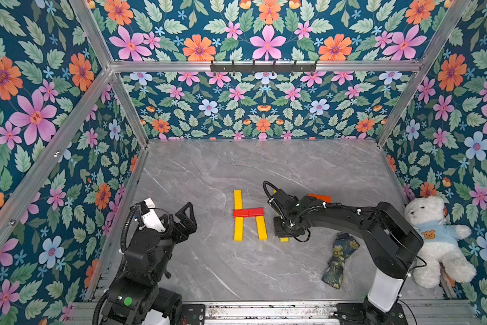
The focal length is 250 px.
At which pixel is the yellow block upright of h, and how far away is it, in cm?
(237, 194), 102.1 cm
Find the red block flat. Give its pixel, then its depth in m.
(237, 213), 0.982 m
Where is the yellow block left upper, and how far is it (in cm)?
(238, 230), 91.7 cm
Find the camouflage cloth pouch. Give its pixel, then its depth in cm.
(333, 272), 81.1 cm
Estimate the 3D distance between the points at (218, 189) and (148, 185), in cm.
30.8
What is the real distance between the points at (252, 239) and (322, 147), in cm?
58.2
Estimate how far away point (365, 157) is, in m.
1.160
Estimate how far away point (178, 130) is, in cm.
122.1
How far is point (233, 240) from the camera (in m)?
0.907
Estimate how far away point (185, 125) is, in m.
1.196
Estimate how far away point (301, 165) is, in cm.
114.0
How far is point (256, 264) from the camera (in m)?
0.858
